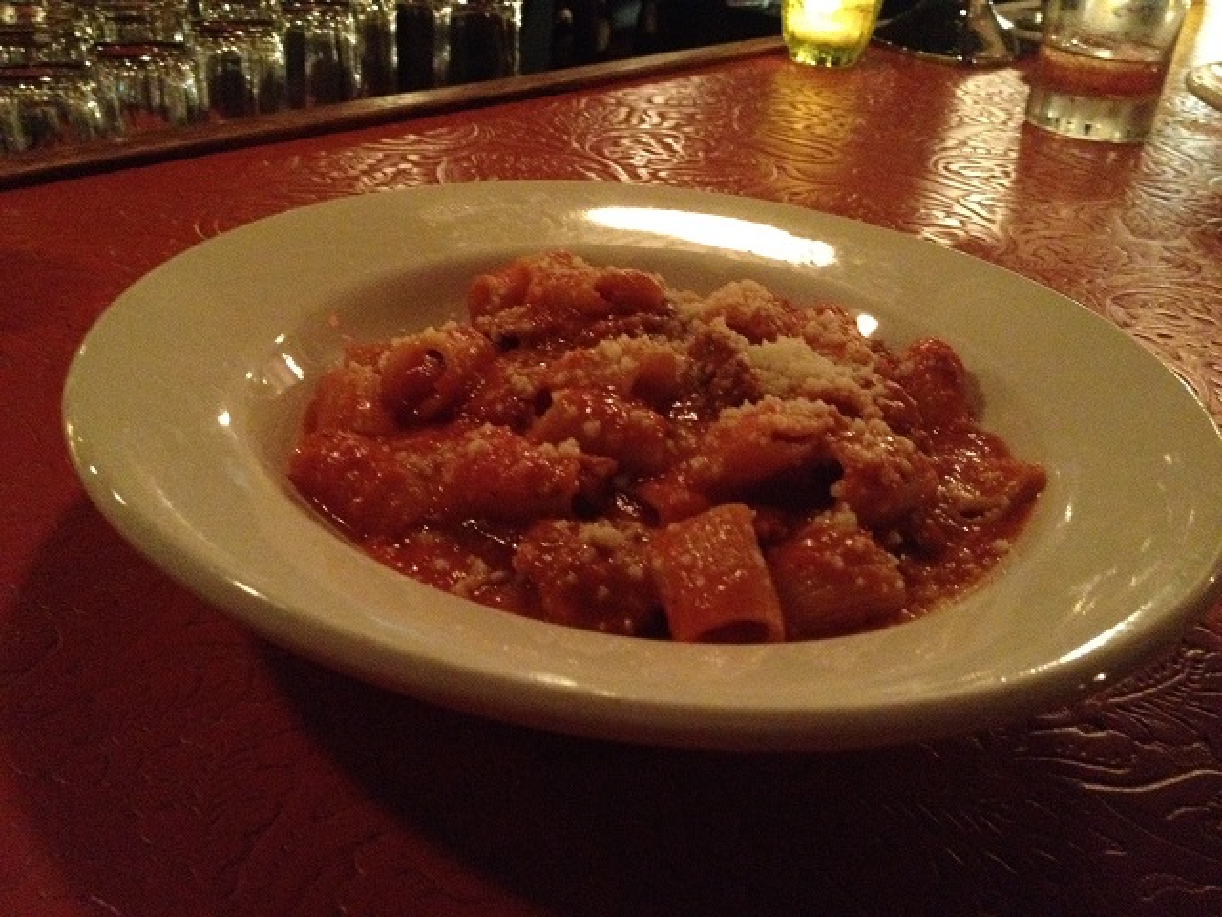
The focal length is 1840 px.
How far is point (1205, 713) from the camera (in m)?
0.43
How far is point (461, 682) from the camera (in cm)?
34.8
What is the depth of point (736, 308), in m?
0.49
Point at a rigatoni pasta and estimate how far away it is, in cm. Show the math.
Pixel: (661, 459)
Opposite edges: (306, 425), (1033, 493)
Span in pixels = sqrt((1033 - 306)^2 + (493 - 425)^2) = 730 px
Real span ≈ 17.5 cm
Distance from the camera = focal length * real span / span in pixels = 1840 * 17.5 / 730 = 44.1 cm
